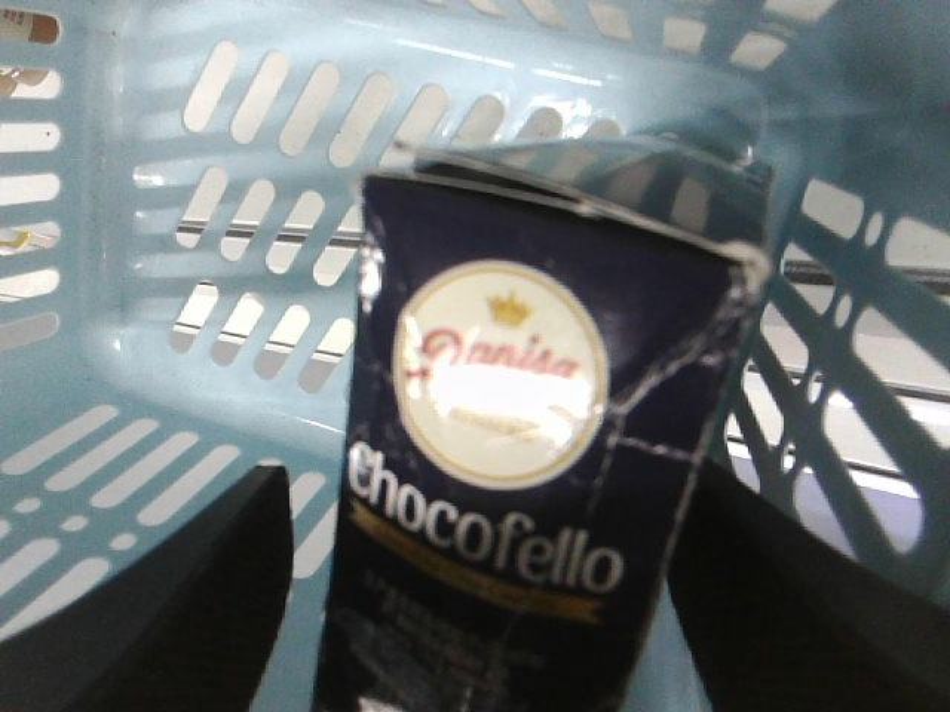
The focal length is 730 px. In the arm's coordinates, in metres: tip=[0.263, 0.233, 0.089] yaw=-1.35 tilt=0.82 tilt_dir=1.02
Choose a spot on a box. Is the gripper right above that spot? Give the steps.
Box: at (520, 447)
Where the gripper would land: (474, 515)
Error right in the image ≈ 0.029 m
Error up in the image ≈ 0.011 m
Image right, in the arm's axes = (cos(yaw), sin(yaw)) = (cos(-1.35), sin(-1.35)) = (0.219, -0.976)
Image up, in the arm's axes = (-sin(yaw), cos(yaw)) = (0.976, 0.219)
Move = error right × image right + error up × image up = 0.029 × (0.219, -0.976) + 0.011 × (0.976, 0.219) = (0.017, -0.026) m
New position = tip + move = (0.263, 0.233) + (0.017, -0.026) = (0.280, 0.207) m
Distance to move = √(0.017² + (-0.026)²) = 0.031 m
Lined up (within 0.02 m)? 0.031 ≥ 0.02, so no
